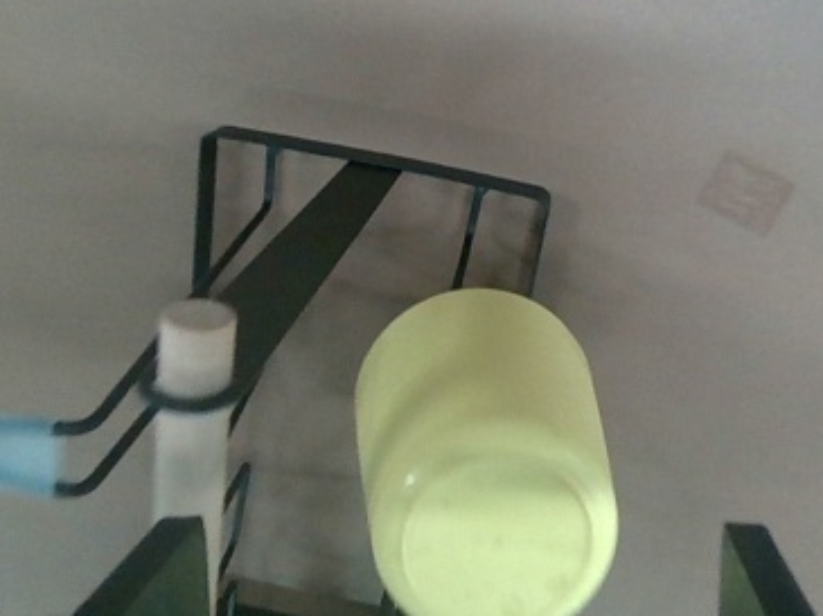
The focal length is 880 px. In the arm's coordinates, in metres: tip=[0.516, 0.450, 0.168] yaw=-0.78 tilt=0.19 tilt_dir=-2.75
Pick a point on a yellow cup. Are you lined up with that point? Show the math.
Yellow cup: pixel (483, 468)
Spot straight below the gripper: (498, 419)
Error right in the image ≈ -0.004 m
Error up in the image ≈ -0.009 m
Image right, in the arm's axes = (cos(yaw), sin(yaw)) = (cos(-0.78), sin(-0.78)) = (0.711, -0.703)
Image up, in the arm's axes = (-sin(yaw), cos(yaw)) = (0.703, 0.711)
Move = error right · image right + error up · image up = -0.004 · (0.711, -0.703) + (-0.009) · (0.703, 0.711) = (-0.009, -0.004) m
Target = tip + move = (0.516, 0.450) + (-0.009, -0.004) = (0.507, 0.446) m
Distance to move = √((-0.009)² + (-0.004)²) = 0.010 m
Lined up (within 0.02 m)? 0.010 < 0.02, so yes
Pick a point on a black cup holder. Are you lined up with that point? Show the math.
Black cup holder: pixel (314, 258)
Spot straight below the gripper: (498, 419)
Error right in the image ≈ -0.054 m
Error up in the image ≈ 0.027 m
Image right, in the arm's axes = (cos(yaw), sin(yaw)) = (cos(-0.78), sin(-0.78)) = (0.711, -0.703)
Image up, in the arm's axes = (-sin(yaw), cos(yaw)) = (0.703, 0.711)
Move = error right · image right + error up · image up = -0.054 · (0.711, -0.703) + 0.027 · (0.703, 0.711) = (-0.019, 0.057) m
Target = tip + move = (0.516, 0.450) + (-0.019, 0.057) = (0.497, 0.507) m
Distance to move = √((-0.019)² + 0.057²) = 0.060 m
Lined up (within 0.02 m)? 0.060 ≥ 0.02, so no
